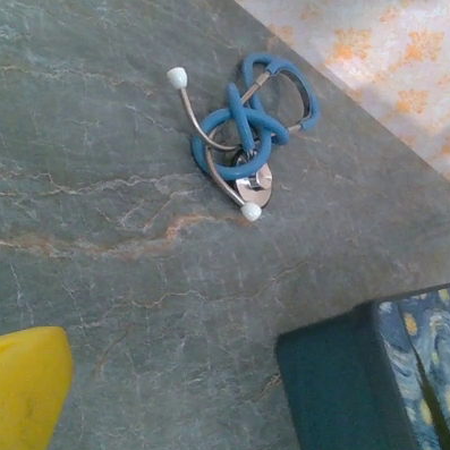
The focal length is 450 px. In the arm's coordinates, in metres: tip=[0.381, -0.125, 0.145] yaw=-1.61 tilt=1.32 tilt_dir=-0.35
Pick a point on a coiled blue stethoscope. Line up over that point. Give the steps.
Coiled blue stethoscope: pixel (249, 130)
Spot straight below the gripper: (17, 439)
Gap right in the picture ~ 0.068 m
Gap up in the picture ~ 0.192 m
Picture right, in the arm's axes = (cos(yaw), sin(yaw)) = (cos(-1.61), sin(-1.61)) = (-0.039, -0.999)
Picture up, in the arm's axes = (-sin(yaw), cos(yaw)) = (0.999, -0.039)
Move = gap right * picture right + gap up * picture up = 0.068 * (-0.039, -0.999) + 0.192 * (0.999, -0.039) = (0.189, -0.075) m
Goal = tip + move = (0.381, -0.125) + (0.189, -0.075) = (0.570, -0.200) m
Length of the move = sqrt(0.189**2 + (-0.075)**2) = 0.203 m
Lined up to begin with (within 0.02 m)? 0.203 >= 0.02, so no
